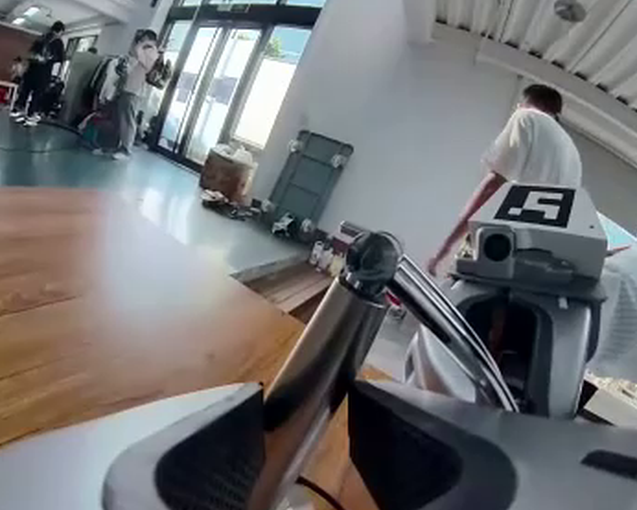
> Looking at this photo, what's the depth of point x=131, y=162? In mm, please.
3067 millimetres
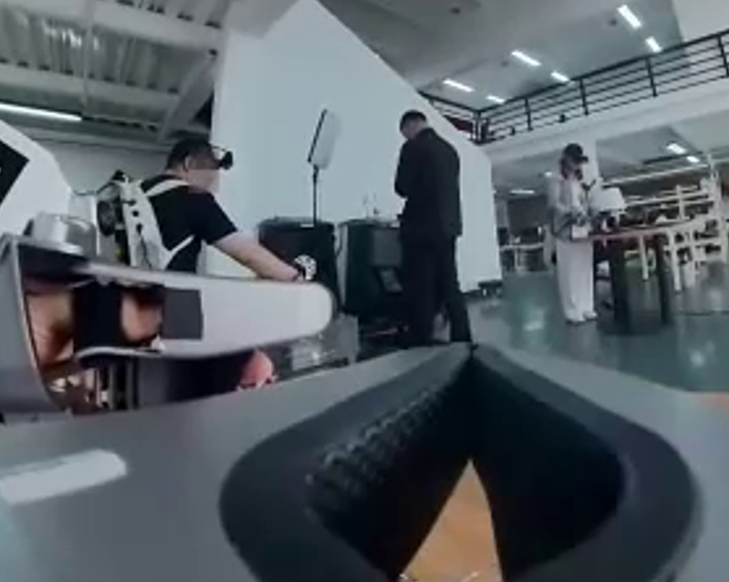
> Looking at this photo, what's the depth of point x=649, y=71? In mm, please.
4401 millimetres
